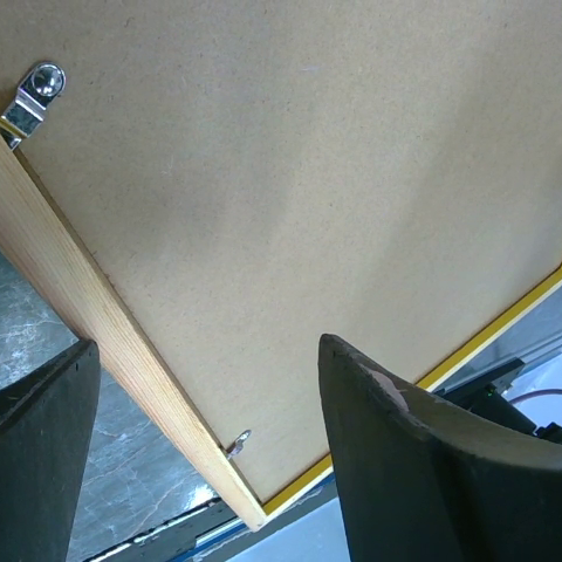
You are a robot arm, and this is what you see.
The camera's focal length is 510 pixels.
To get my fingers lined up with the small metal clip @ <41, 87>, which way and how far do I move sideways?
Left 36 millimeters.
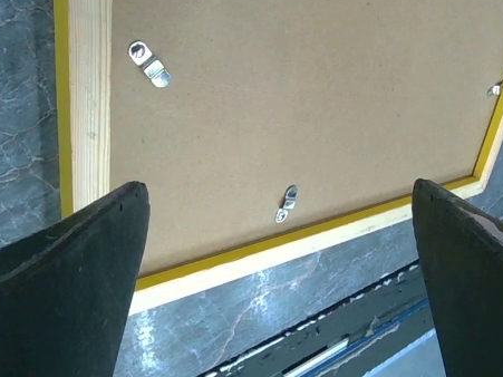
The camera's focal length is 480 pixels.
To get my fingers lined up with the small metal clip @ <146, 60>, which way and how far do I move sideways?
Left 55 millimeters.
